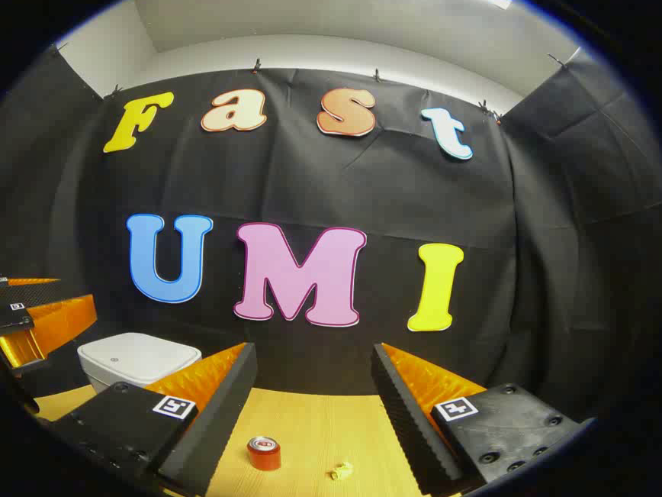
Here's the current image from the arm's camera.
Estimate how far from the lens the light wooden table at pixel (313, 425) is.
A) 13.4 in
B) 26.5 in
C) 9.5 in
D) 18.8 in
D
Pick the nearer of the spot at (326, 430) and the spot at (433, 158).
A) the spot at (326, 430)
B) the spot at (433, 158)
A
Find the depth of the spot at (315, 320).
A) 23.4 in
B) 36.8 in
A
Please tell me the depth of the spot at (317, 167) as seen from the camera.
A) 51.0 in
B) 24.9 in
C) 12.2 in
D) 104.5 in
B
How far away from the viewer does the spot at (255, 240) sit?
A) 23.1 in
B) 11.1 in
C) 2.6 in
D) 5.3 in
A
Need depth of the spot at (281, 147) from the camera.
A) 105.6 in
B) 40.2 in
C) 24.8 in
D) 65.1 in
C
Checking: how far is the light wooden table at pixel (313, 425) from the spot at (281, 147)?
A) 16.7 in
B) 8.1 in
C) 34.4 in
C
How far is the spot at (255, 240) from the spot at (317, 167)?
A) 23.5 in
B) 10.9 in
C) 5.1 in
D) 2.4 in
B
